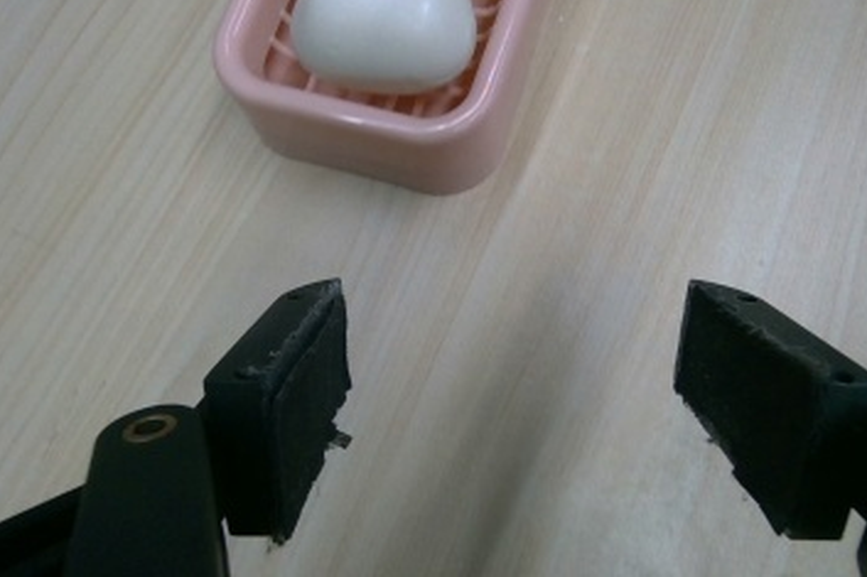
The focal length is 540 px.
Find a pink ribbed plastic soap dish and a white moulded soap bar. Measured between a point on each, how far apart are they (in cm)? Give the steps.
Pink ribbed plastic soap dish: pixel (426, 141), depth ≈ 14.2 cm
White moulded soap bar: pixel (384, 40), depth ≈ 13.7 cm
Gap in the image plane ≈ 2.7 cm
Depth gap = 14.2 - 13.7 = 0.5 cm
Distance = sqrt(gap in the image plane^2 + depth gap^2) = sqrt(2.7^2 + 0.5^2) = 2.7 cm
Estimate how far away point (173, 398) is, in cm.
16.1
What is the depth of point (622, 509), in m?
0.149
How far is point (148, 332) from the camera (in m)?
0.166
